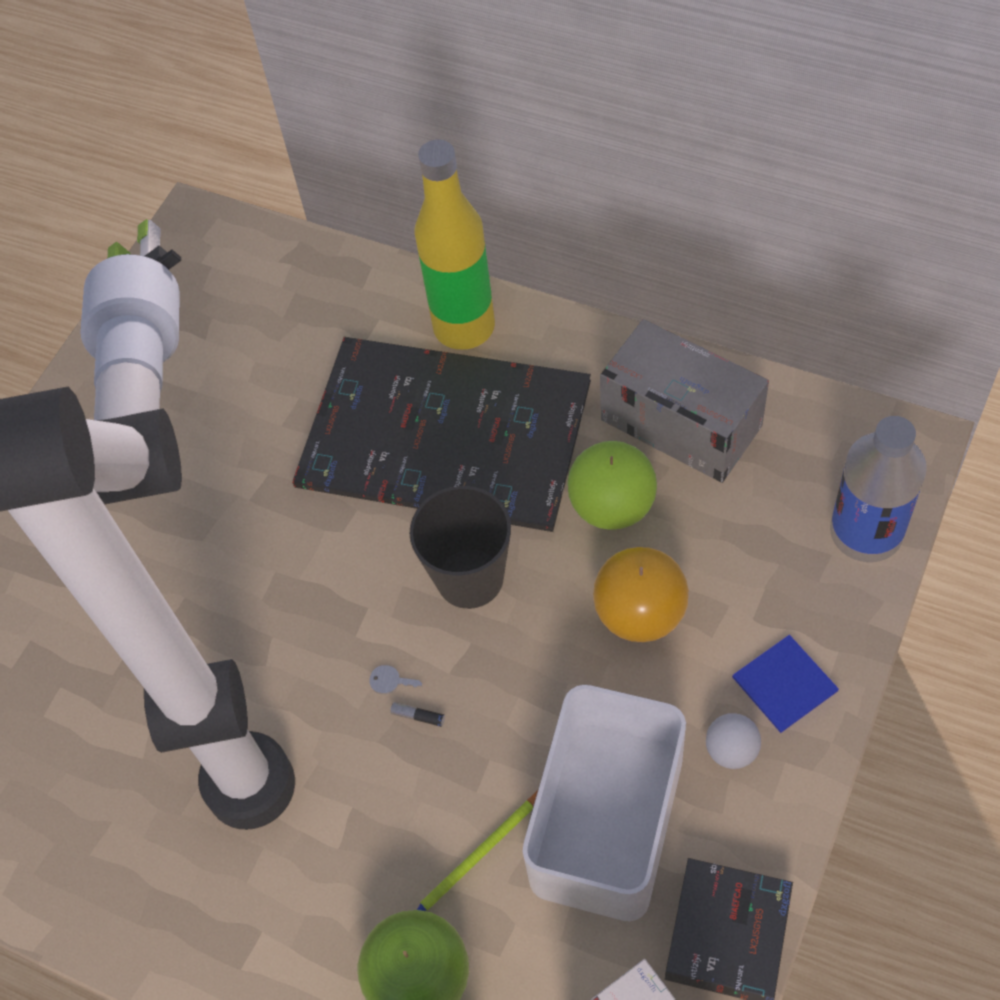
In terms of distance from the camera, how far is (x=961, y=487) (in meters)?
2.285

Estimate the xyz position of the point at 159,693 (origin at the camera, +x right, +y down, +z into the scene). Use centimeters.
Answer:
(-22.1, 12.6, 93.9)

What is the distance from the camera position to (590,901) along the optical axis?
3.503 feet

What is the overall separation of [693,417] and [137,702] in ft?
1.721

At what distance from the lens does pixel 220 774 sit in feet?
3.536

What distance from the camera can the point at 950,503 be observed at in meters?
2.272

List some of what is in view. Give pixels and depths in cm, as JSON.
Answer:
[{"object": "key", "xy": [389, 680], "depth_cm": 119.9}, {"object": "battery", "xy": [417, 714], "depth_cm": 117.5}]

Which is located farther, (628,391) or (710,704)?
(628,391)

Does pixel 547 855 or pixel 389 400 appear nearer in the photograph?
pixel 547 855

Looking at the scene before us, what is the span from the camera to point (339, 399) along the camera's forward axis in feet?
4.388

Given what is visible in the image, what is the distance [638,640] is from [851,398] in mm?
320

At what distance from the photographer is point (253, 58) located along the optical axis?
9.496 feet

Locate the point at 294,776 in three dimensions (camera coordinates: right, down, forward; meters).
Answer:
(-0.165, 0.222, 1.159)

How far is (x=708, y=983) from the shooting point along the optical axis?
3.407 feet

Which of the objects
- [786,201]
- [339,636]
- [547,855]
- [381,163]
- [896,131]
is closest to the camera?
[547,855]

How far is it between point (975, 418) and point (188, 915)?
0.998 m

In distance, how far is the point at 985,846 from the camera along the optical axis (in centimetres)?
200.0

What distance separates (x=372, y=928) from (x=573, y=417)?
480 millimetres
